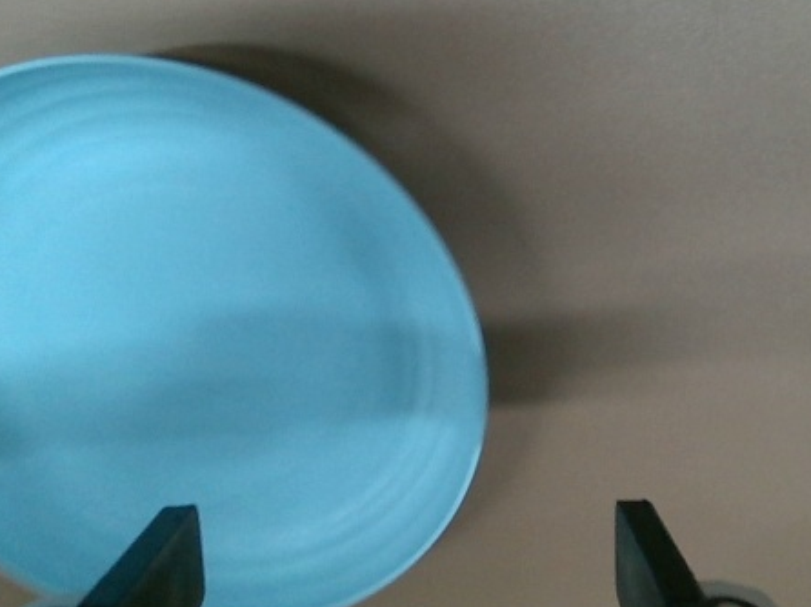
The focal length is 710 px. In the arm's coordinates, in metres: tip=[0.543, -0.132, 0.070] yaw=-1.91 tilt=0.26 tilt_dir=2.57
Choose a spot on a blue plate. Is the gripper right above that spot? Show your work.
Blue plate: pixel (155, 293)
Going straight down, the gripper lands at: (433, 366)
Error right in the image ≈ -0.091 m
Error up in the image ≈ 0.022 m
Image right, in the arm's axes = (cos(yaw), sin(yaw)) = (cos(-1.91), sin(-1.91)) = (-0.333, -0.943)
Image up, in the arm's axes = (-sin(yaw), cos(yaw)) = (0.943, -0.333)
Move = error right · image right + error up · image up = -0.091 · (-0.333, -0.943) + 0.022 · (0.943, -0.333) = (0.051, 0.078) m
Goal = tip + move = (0.543, -0.132) + (0.051, 0.078) = (0.594, -0.054) m
Distance to move = √(0.051² + 0.078²) = 0.093 m
Lined up (within 0.02 m)? 0.093 ≥ 0.02, so no
